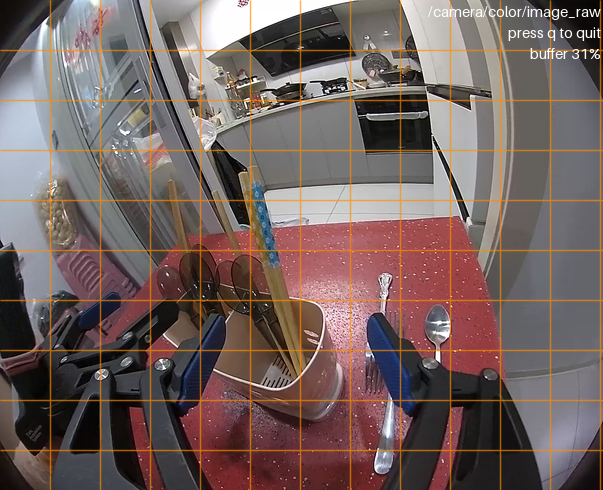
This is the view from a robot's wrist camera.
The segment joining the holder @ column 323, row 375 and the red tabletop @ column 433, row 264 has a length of 0.266 metres.
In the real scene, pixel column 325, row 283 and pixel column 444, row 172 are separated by 0.712 metres, point to point.
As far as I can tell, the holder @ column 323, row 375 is 0.163 metres from the camera.
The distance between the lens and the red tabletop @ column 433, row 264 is 0.322 metres.
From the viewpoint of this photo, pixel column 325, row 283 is 0.365 metres away.
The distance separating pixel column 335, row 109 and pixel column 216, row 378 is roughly 1.801 metres.
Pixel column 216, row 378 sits 0.280 metres from the camera.
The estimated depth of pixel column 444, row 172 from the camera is 0.697 metres.
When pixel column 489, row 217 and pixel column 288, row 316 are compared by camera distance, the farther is pixel column 489, row 217.
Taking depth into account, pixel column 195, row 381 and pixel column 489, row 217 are 0.425 metres apart.
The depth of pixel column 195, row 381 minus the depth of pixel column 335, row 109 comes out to -1.398 metres.
